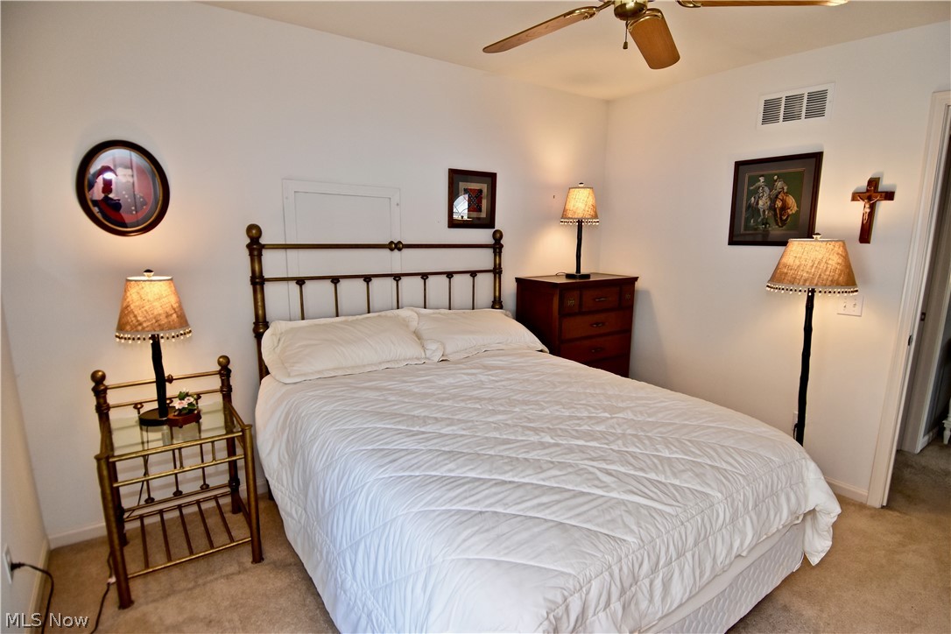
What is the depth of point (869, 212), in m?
2.508
